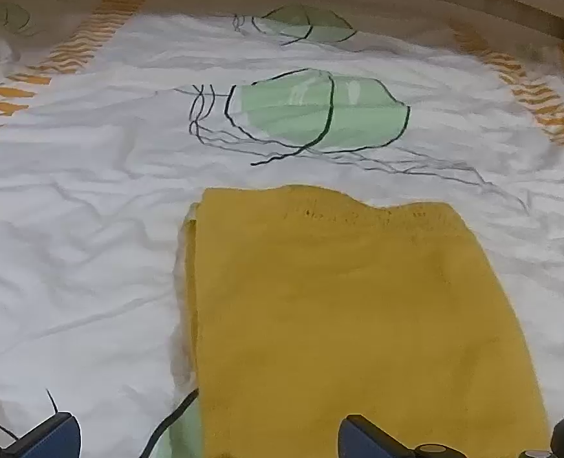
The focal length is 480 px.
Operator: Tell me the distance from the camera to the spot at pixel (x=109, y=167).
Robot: About 41.9 cm
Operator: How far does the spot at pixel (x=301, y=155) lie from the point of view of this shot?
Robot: About 49.3 cm
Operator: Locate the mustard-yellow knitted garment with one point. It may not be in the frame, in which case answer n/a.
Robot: (x=352, y=327)
